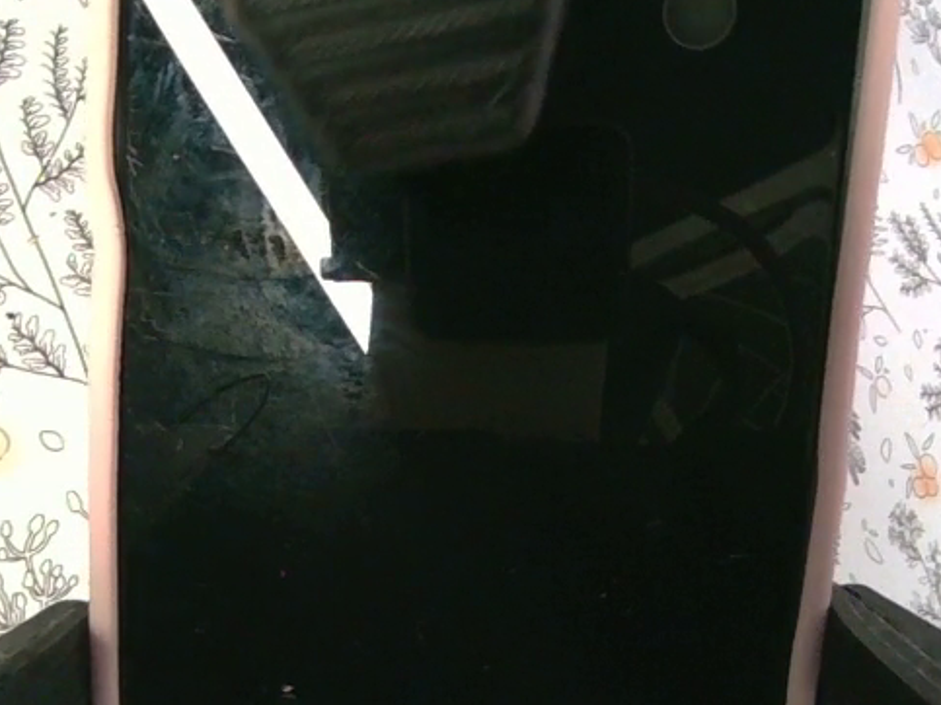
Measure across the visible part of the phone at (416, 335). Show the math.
Physical span ≈ 7.5 cm
Edges: (113, 335), (854, 335)
Span in pixels = 854 - 113 = 741 px
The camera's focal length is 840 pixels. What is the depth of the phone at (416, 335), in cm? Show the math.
Distance = focal length * physical span / span in pixels = 840 * 7.5 / 741 = 8.5 cm
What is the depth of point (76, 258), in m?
0.213
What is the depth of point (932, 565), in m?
0.313
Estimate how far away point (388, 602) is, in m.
0.088
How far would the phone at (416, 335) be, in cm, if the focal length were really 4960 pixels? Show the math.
Distance = focal length * physical span / span in pixels = 4960 * 7.5 / 741 = 50.2 cm
